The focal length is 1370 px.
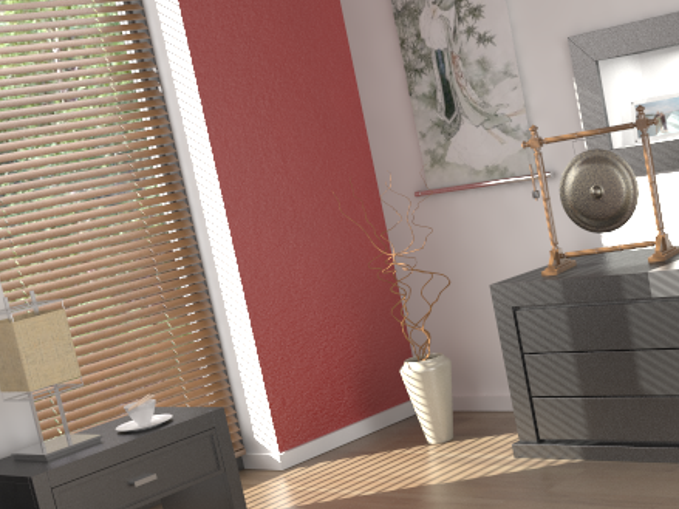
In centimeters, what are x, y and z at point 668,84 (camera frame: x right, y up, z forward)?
(118, 61, 488)

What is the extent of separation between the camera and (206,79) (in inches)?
203

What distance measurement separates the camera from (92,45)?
5.12 m

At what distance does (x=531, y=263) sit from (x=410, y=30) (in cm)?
102

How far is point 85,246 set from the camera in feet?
16.3

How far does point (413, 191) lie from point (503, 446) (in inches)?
47.5

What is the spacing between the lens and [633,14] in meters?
4.65

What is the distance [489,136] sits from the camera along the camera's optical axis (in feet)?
17.0

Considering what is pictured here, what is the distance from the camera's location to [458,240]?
5.43 metres

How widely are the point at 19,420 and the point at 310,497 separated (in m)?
1.00

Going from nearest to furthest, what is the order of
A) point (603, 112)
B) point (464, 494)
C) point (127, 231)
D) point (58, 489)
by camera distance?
1. point (58, 489)
2. point (464, 494)
3. point (603, 112)
4. point (127, 231)

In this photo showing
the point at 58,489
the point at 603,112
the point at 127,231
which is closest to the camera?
the point at 58,489

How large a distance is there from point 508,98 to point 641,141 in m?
0.56

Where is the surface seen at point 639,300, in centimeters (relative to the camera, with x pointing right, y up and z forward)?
(93, -14, 420)

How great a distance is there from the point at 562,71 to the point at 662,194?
1.91ft

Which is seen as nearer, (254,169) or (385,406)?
(254,169)

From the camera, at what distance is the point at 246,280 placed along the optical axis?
5199 mm

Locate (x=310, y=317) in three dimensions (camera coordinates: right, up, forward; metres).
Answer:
(-0.11, -0.25, 5.39)

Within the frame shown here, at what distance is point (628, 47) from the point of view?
15.3 feet

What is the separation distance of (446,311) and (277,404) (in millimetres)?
813

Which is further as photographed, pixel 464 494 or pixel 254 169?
pixel 254 169

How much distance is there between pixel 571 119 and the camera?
16.1 feet

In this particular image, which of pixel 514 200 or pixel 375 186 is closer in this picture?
pixel 514 200
